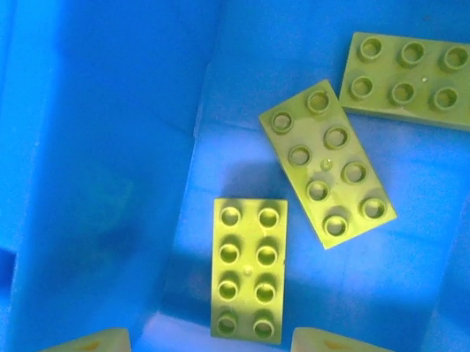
1. Which of the gripper's sides, left or right, faces away from the light green lego @ x=427, y=81 from the wrist camera's view?
left
2. Calling sorted(objects, key=lambda o: o.y) on pixel coordinates with y pointing down, which is last, the green brick @ x=322, y=156 or the light green lego @ x=427, y=81?
the green brick
3. Sweeping a ruler's edge bottom-to-top across the picture, which object does it meet first, the light green lego @ x=427, y=81 or the green brick @ x=322, y=156?
the green brick
4. To slide the light green lego @ x=427, y=81 away from the green brick @ x=322, y=156, which way do I push it, left or right, from the camera's view?
right
